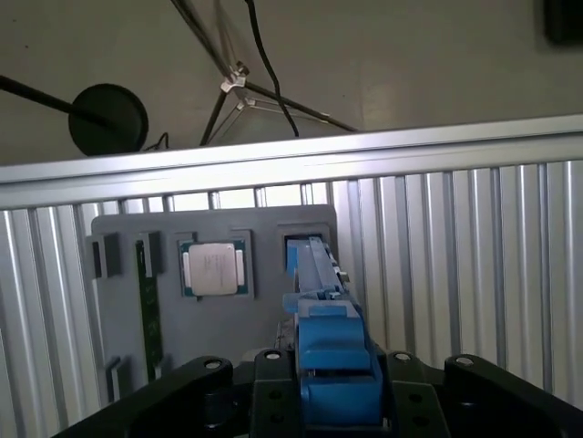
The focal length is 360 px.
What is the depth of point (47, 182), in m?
0.31
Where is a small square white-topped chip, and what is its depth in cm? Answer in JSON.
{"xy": [213, 262], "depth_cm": 28.9}
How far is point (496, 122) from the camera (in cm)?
29.7
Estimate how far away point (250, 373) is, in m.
0.10
